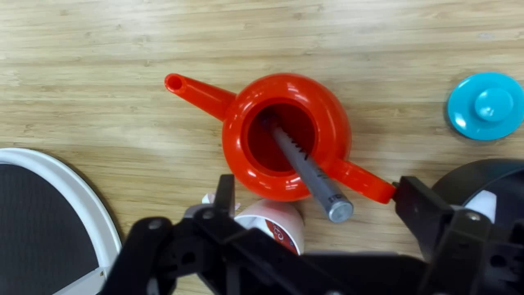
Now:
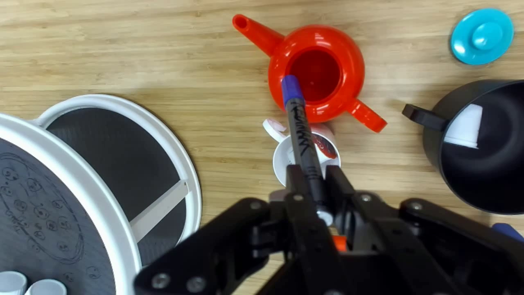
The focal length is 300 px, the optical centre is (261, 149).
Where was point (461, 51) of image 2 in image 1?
[462, 123]
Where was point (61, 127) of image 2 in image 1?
out of view
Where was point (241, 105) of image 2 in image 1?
[189, 173]
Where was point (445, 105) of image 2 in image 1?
[448, 187]
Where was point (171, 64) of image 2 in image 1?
[111, 118]
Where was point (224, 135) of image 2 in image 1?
[166, 209]
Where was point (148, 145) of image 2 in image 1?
[68, 216]
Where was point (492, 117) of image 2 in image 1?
[510, 210]
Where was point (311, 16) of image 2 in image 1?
[277, 72]
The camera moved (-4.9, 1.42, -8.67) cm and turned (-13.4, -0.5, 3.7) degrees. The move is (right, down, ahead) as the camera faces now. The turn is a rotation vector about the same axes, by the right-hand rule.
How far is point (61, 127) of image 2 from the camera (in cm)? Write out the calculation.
Match in image 1: out of view, so can't triangulate
Depth ≈ 46.9 cm
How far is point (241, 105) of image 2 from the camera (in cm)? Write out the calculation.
Match in image 1: (189, 173)
Lens distortion: small
Corrected for the turn = (189, 173) rotated by (13.4, 0.5, -3.7) degrees = (191, 107)
Disparity in x = 191 - 241 = -50 px
Pixels from centre = 191 - 261 = -70 px
Depth = (focal length * move right - pixels from centre * move ahead) / disparity = (300 * (-4.9) - (-70) * (-8.67)) / (-50) = (-1470 - 606.9) / (-50) = -2076.9 / (-50) = 41.5 cm
